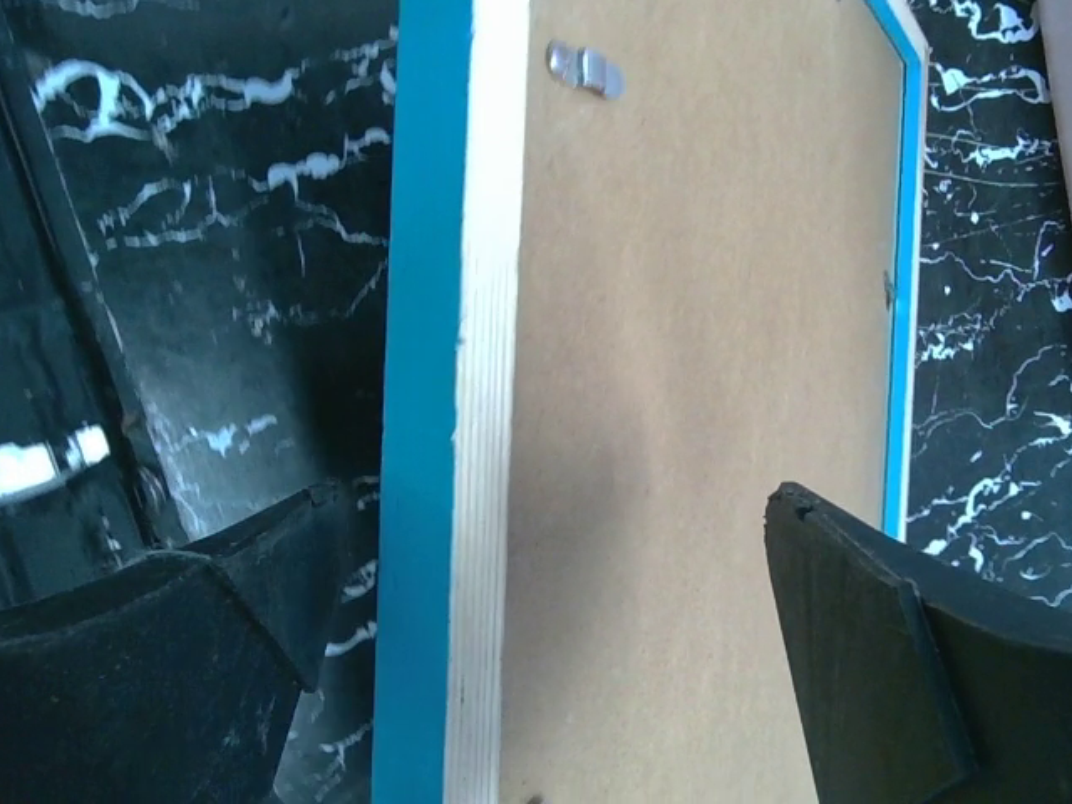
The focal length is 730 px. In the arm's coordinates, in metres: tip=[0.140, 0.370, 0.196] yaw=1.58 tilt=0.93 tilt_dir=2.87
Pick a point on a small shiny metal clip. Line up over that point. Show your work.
Small shiny metal clip: at (580, 66)
Going straight down, the gripper lands at: (544, 491)
Gap right in the image ≈ 0.010 m
Gap up in the image ≈ 0.095 m
Image right, in the arm's axes = (cos(yaw), sin(yaw)) = (cos(1.58), sin(1.58)) = (-0.009, 1.000)
Image up, in the arm's axes = (-sin(yaw), cos(yaw)) = (-1.000, -0.009)
Move = gap right × image right + gap up × image up = 0.010 × (-0.009, 1.000) + 0.095 × (-1.000, -0.009) = (-0.095, 0.009) m
Goal = tip + move = (0.140, 0.370) + (-0.095, 0.009) = (0.045, 0.379) m
Distance to move = √((-0.095)² + 0.009²) = 0.095 m
Lined up before the move (within 0.02 m)? 0.095 ≥ 0.02, so no
